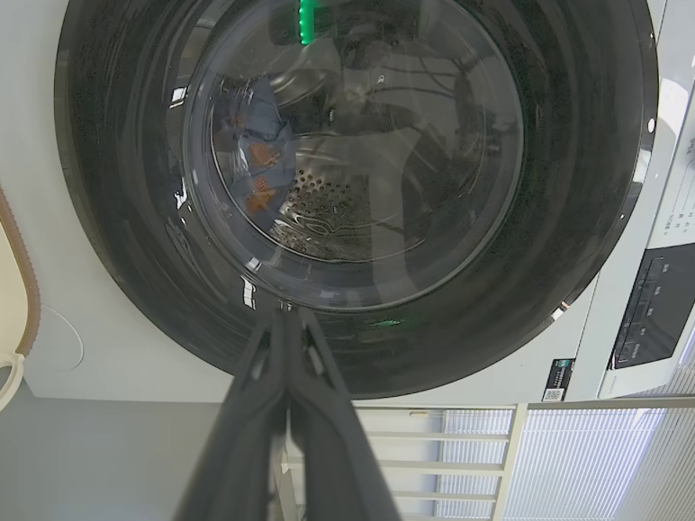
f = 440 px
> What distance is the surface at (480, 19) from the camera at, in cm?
31.6 cm
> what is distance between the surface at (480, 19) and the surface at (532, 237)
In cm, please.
17.3 cm
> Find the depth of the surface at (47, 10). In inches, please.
12.0 in
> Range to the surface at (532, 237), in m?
0.377 m
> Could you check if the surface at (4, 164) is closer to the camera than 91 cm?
yep
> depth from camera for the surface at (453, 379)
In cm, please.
42.6 cm
